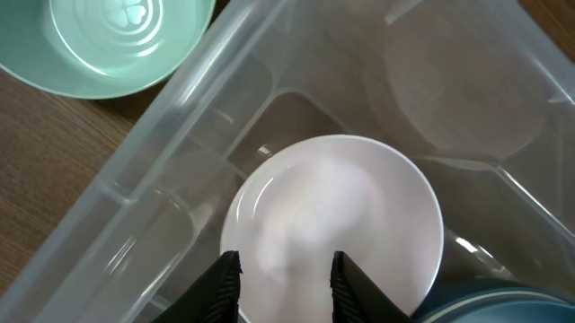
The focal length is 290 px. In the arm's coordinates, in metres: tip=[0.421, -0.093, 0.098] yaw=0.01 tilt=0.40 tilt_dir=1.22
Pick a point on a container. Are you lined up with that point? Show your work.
Container: at (437, 77)
Going straight down, the gripper lands at: (267, 207)
Offset right in the picture ~ 0.126 m
Offset up in the picture ~ 0.086 m
Picture right, in the arm's axes = (cos(yaw), sin(yaw)) = (cos(0.01), sin(0.01)) = (1.000, 0.010)
Picture up, in the arm's axes = (-sin(yaw), cos(yaw)) = (-0.010, 1.000)
Move = offset right * picture right + offset up * picture up = 0.126 * (1.000, 0.010) + 0.086 * (-0.010, 1.000) = (0.125, 0.087) m
Goal = tip + move = (0.421, -0.093) + (0.125, 0.087) = (0.546, -0.006) m
Length of the move = sqrt(0.125**2 + 0.087**2) = 0.152 m
Lined up (within 0.02 m)? 0.152 >= 0.02, so no
